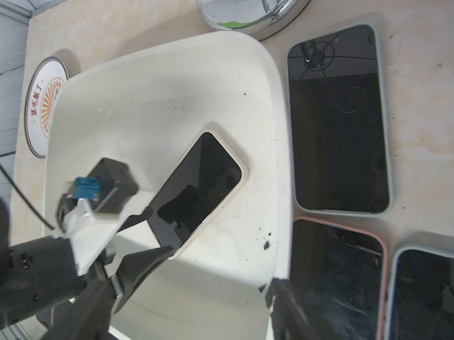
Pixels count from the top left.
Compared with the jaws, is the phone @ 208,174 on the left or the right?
right
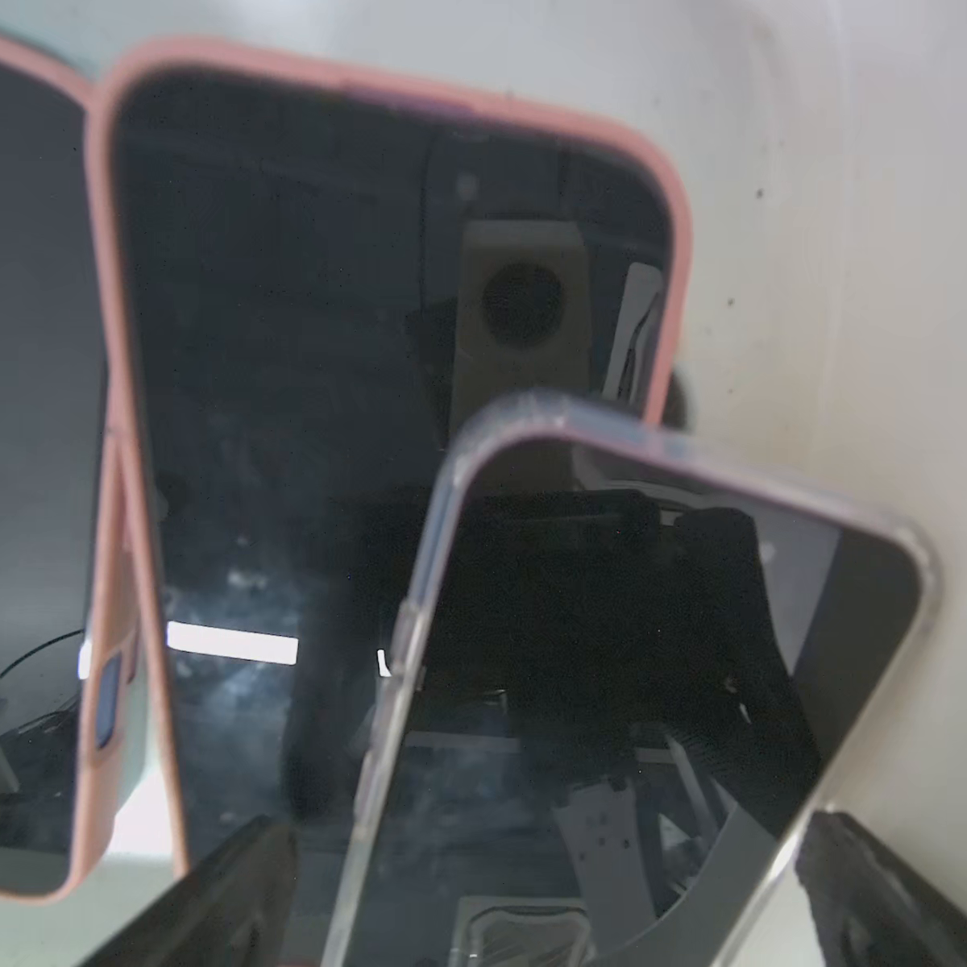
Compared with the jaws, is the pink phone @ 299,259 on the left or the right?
left
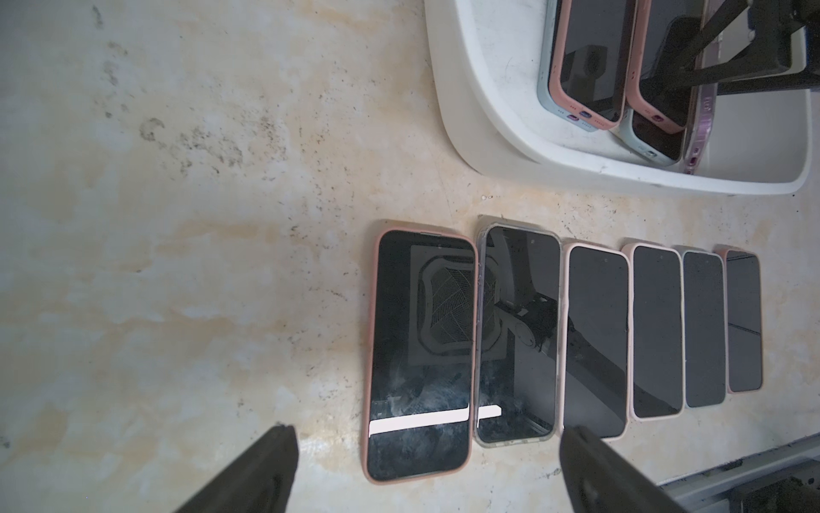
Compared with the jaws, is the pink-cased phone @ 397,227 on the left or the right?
left
